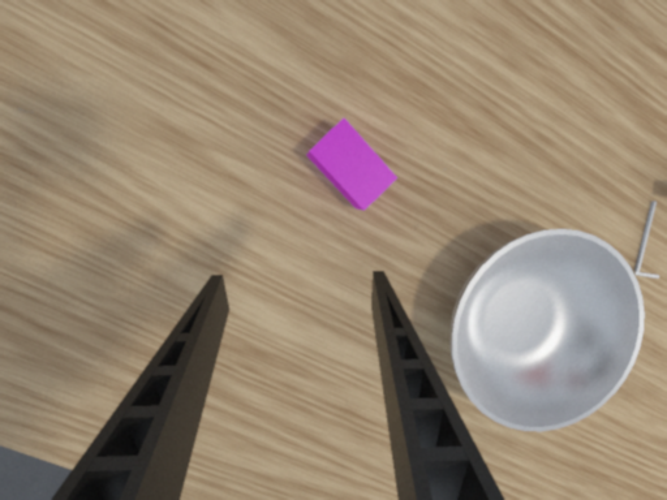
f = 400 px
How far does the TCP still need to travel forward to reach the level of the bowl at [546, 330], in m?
0.104 m
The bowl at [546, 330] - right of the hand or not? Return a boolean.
true
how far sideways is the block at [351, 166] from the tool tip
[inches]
right 0.9 in
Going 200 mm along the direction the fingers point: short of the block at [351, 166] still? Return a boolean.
false
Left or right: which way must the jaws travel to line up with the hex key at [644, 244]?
right
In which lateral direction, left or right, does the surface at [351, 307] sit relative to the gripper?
right
